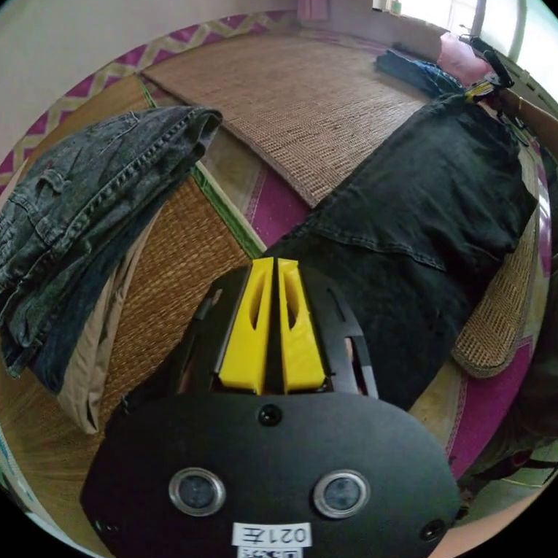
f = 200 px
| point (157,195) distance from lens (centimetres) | 22.6 |
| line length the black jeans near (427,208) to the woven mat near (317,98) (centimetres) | 35.2 |
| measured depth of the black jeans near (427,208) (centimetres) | 24.0 |
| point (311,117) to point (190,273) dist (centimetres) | 36.1 |
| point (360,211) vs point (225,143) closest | point (360,211) |
